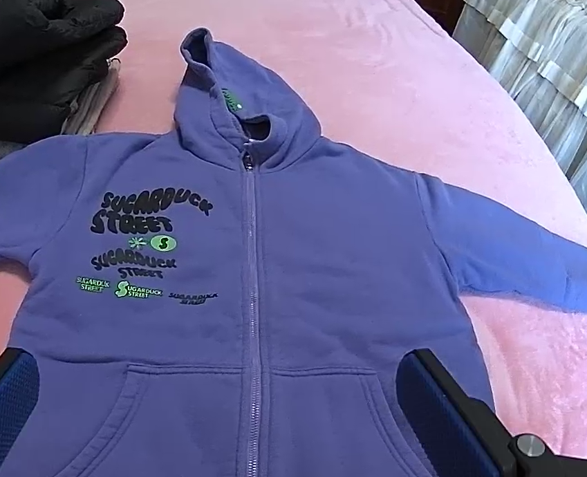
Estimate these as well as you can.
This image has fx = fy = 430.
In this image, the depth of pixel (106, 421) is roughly 0.322 meters.
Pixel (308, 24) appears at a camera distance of 1.046 meters.
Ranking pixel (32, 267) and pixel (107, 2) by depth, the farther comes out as pixel (107, 2).
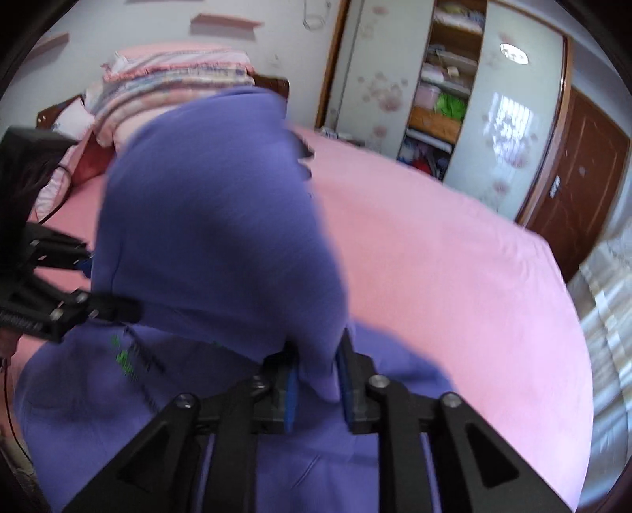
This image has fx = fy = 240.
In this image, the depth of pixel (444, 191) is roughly 1.070 meters.
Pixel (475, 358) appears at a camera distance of 0.314 meters.
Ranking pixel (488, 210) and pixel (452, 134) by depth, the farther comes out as pixel (452, 134).
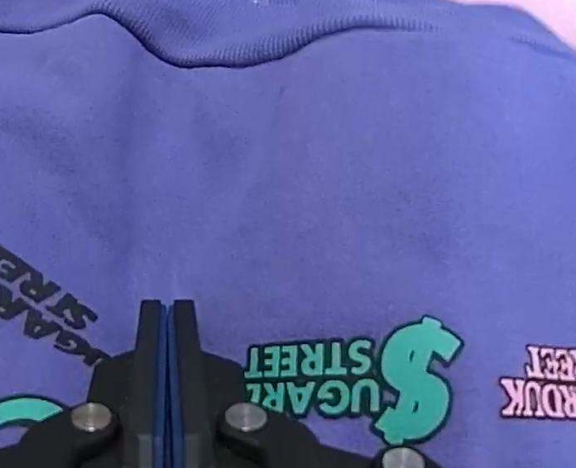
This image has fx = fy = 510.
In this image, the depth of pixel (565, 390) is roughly 0.101 meters.
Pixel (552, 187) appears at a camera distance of 0.131 meters.
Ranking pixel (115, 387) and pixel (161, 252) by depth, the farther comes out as pixel (161, 252).
